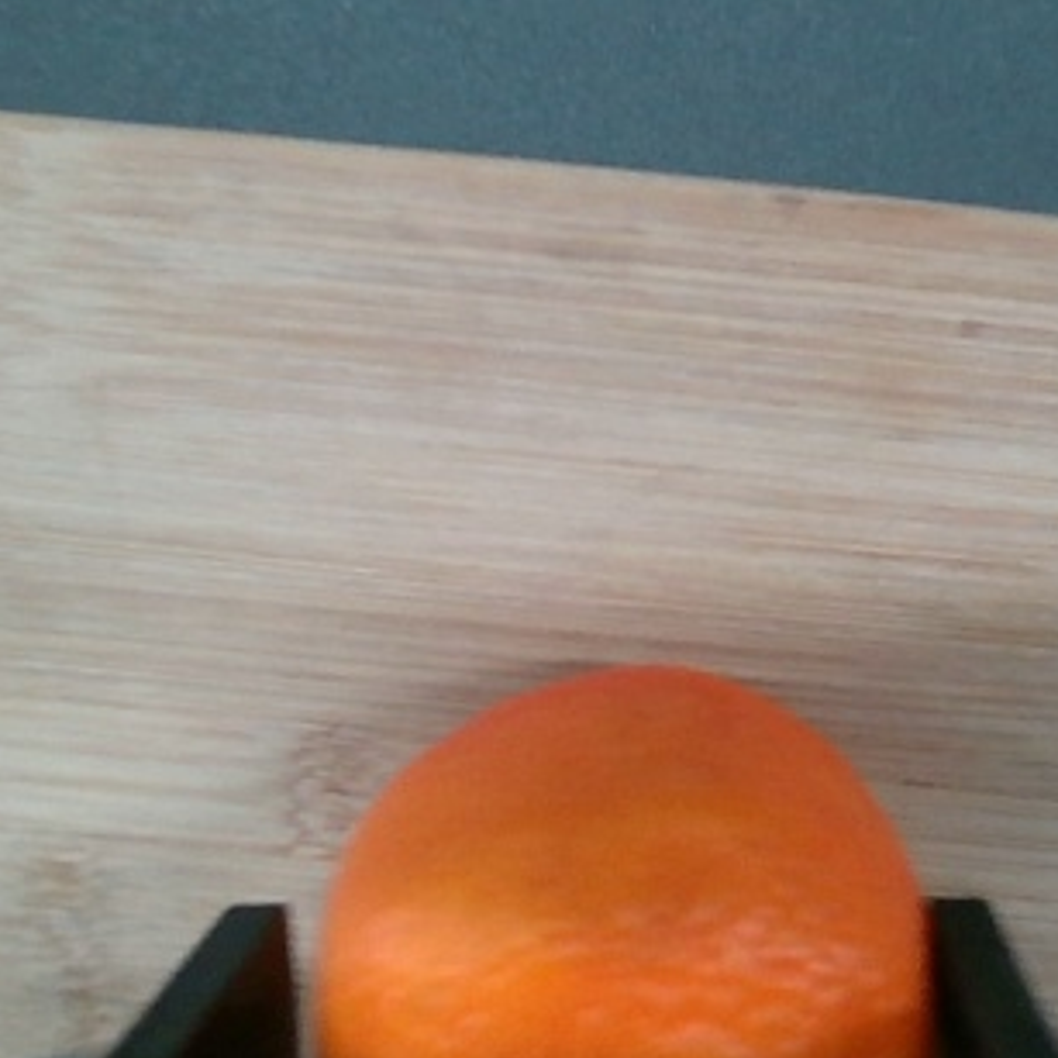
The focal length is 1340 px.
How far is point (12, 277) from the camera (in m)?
0.16
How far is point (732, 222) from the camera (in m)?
0.16
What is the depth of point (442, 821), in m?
0.13
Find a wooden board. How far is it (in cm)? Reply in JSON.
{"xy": [77, 491], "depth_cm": 16.8}
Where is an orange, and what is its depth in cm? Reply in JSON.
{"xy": [622, 990], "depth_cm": 12.0}
